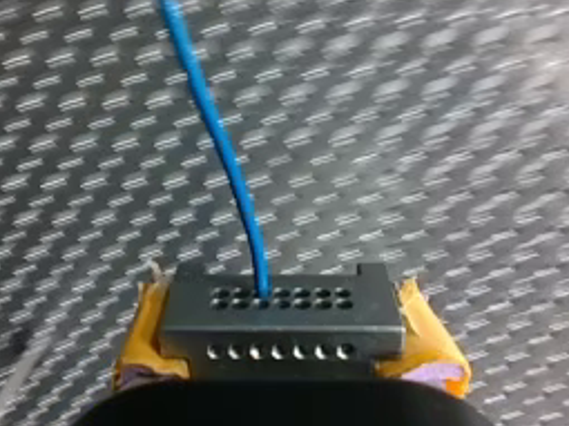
Between the spot at (317, 315) and the spot at (52, 39), the one that lies farther from the camera is the spot at (52, 39).
The grey connector at (284, 317) is at a depth of 124 mm.
Relative to the camera, the spot at (567, 43) sits at a depth of 270 mm.
From the viewpoint of this photo, the spot at (97, 128) is 305 mm away.
Seen from the camera, the spot at (222, 297) lies at a depth of 131 mm.
